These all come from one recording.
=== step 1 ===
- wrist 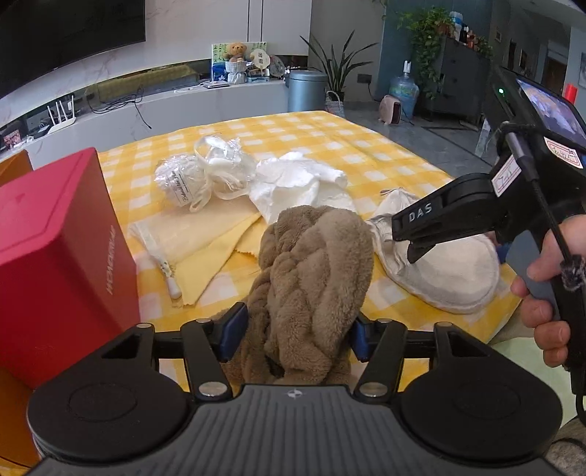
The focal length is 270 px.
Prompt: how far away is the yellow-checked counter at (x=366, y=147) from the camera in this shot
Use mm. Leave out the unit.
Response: 433

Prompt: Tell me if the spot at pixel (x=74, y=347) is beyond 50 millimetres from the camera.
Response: Yep.

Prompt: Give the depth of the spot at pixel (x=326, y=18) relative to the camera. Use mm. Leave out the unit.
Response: 1490

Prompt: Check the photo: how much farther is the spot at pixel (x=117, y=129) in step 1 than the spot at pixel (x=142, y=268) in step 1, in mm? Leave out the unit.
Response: 970

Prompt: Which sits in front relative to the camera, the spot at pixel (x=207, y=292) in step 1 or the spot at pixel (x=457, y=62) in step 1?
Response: spot at pixel (x=207, y=292) in step 1

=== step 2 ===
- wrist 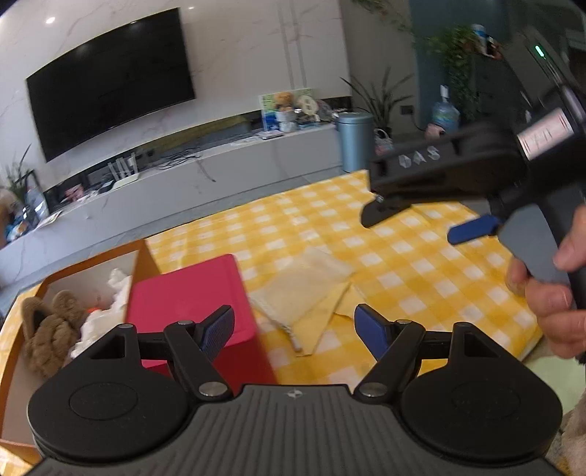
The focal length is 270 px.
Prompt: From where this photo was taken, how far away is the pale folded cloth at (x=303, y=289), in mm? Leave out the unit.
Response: 357

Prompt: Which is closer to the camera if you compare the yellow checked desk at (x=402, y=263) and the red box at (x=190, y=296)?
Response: red box

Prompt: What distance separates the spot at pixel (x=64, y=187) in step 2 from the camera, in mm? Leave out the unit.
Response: 1408

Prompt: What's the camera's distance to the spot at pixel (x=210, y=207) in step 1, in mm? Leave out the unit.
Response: 273

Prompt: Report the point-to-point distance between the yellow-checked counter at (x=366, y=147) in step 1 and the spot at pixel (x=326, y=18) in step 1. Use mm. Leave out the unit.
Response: 1842

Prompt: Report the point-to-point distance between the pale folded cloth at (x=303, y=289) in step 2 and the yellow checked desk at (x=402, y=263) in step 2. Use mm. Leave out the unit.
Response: 147

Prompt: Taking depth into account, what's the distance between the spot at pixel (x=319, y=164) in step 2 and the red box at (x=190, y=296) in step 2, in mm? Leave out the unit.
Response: 1680

